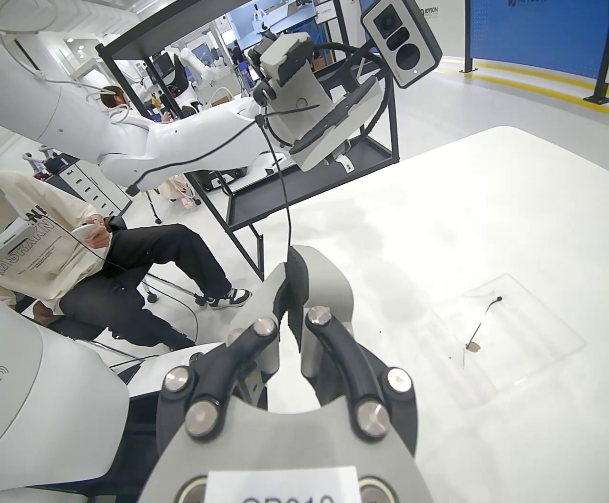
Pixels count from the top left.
Question: The spot at pixel column 99, row 145 is further than the spot at pixel column 185, row 481 by how much? No need to be exact. Reply in plain English.
Answer: The depth gap between the spot at pixel column 185, row 481 and the farther spot at pixel column 99, row 145 is 12 inches.

Question: For this image, determine the depth of the spot at pixel column 384, row 156. No need to be exact. Reply in plain English.
Answer: Measured from the camera, the spot at pixel column 384, row 156 is 31 inches away.

Question: Need the farther of the spot at pixel column 445, row 467 and the spot at pixel column 526, row 314 from the camera. Reply in plain English.
Answer: Ranking the spot at pixel column 445, row 467 and the spot at pixel column 526, row 314 by depth, the farther comes out as the spot at pixel column 526, row 314.

Question: the spot at pixel column 76, row 434 vs the spot at pixel column 229, row 414, which is further away
Reply in plain English.
Answer: Between the spot at pixel column 76, row 434 and the spot at pixel column 229, row 414, the more distant from the lens is the spot at pixel column 76, row 434.

